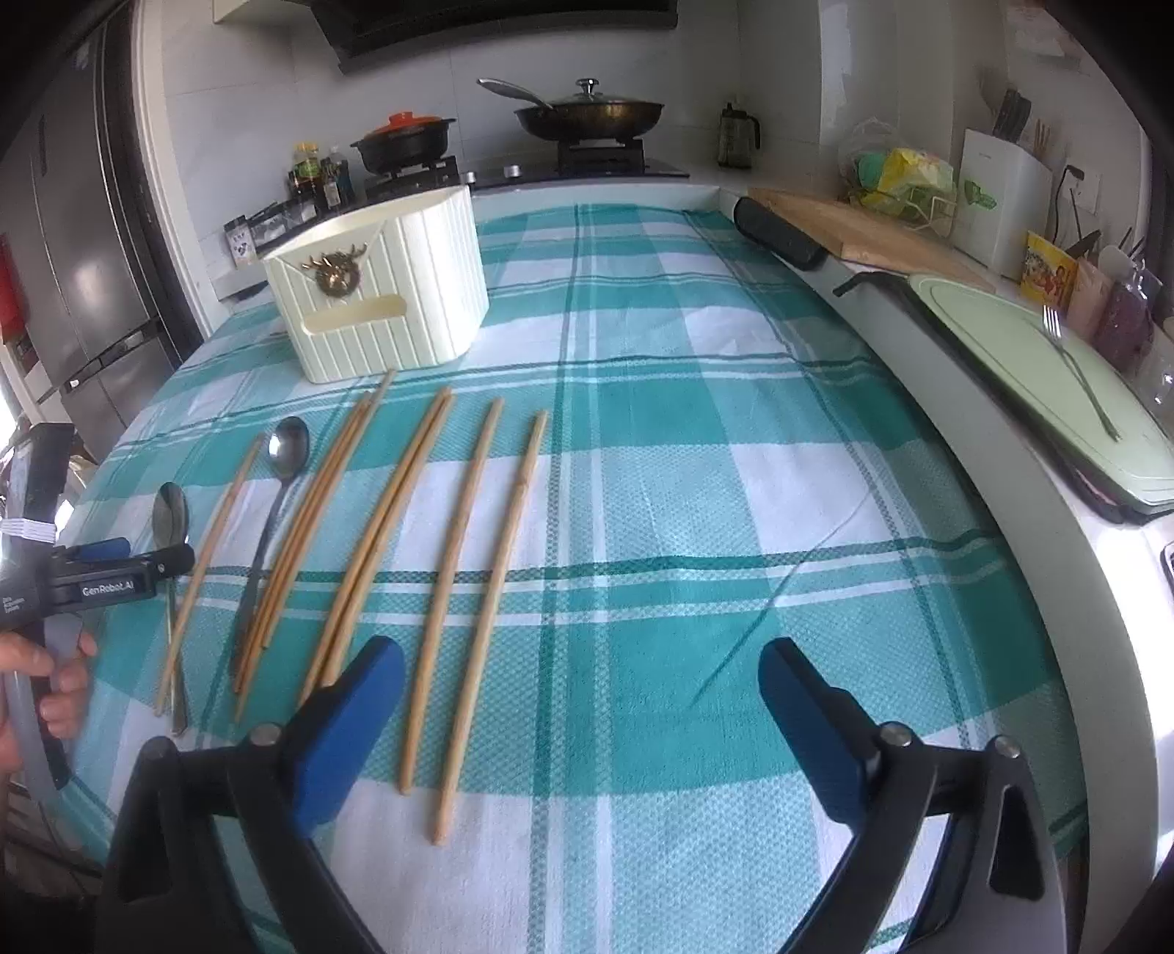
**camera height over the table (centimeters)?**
16.6 centimeters

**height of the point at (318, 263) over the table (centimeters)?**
10.5 centimeters

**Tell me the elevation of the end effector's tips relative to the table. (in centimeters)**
4.4 centimeters

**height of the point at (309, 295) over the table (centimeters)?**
8.1 centimeters

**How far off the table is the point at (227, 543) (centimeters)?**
0.0 centimeters

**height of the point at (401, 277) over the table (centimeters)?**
7.7 centimeters

